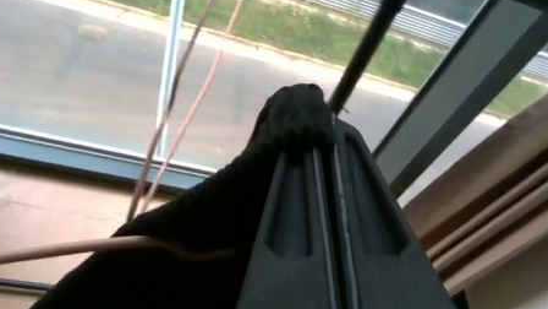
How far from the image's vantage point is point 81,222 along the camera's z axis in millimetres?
1194

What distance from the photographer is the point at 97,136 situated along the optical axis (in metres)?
1.403

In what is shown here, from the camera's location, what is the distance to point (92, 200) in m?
1.244

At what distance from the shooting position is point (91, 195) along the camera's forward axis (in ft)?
4.112

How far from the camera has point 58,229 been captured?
1.162m

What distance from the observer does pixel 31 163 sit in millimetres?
1260

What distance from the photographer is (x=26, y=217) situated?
1.156m

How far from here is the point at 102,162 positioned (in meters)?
1.333

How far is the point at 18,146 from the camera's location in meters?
1.283
